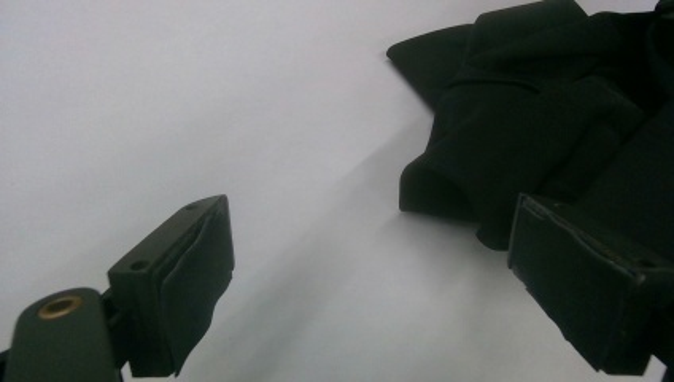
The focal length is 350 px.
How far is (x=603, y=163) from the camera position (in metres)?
0.17

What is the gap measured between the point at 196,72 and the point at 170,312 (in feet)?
0.55

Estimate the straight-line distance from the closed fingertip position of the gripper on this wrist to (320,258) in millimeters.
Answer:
49

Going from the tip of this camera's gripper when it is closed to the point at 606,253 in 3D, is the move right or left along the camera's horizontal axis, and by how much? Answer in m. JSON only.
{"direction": "right", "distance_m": 0.042}

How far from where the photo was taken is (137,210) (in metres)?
0.15

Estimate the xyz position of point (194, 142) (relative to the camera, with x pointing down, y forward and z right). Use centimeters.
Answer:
(-2.4, 17.3, -7.1)

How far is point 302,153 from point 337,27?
0.12m

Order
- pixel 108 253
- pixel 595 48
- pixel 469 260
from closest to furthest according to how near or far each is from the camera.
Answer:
pixel 108 253, pixel 469 260, pixel 595 48

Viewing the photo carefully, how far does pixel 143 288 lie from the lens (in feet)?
0.20

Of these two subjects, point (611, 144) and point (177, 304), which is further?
point (611, 144)

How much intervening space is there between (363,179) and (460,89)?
0.256 feet

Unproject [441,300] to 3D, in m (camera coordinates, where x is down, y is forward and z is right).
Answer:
(0.048, 0.151, 0.047)

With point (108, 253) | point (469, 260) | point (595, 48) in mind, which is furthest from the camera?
point (595, 48)

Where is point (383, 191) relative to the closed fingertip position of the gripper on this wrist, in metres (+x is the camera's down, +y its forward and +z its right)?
(-0.006, 0.064, 0.014)

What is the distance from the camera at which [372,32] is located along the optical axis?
9.71 inches

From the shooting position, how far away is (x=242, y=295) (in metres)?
0.14

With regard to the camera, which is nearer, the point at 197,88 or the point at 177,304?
the point at 177,304

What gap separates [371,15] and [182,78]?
14.7 centimetres

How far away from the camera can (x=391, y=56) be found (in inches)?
9.17

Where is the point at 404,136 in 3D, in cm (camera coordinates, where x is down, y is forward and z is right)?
(-3.1, 19.9, 4.0)

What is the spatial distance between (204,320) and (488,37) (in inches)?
8.51

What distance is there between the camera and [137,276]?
0.06m

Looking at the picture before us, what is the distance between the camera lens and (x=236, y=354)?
127 mm

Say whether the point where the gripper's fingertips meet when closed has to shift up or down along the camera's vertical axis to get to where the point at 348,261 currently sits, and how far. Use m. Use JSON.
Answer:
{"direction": "down", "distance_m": 0.025}

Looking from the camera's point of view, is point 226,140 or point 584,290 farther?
point 226,140

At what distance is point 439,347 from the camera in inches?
5.53

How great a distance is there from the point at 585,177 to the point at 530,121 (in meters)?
0.04
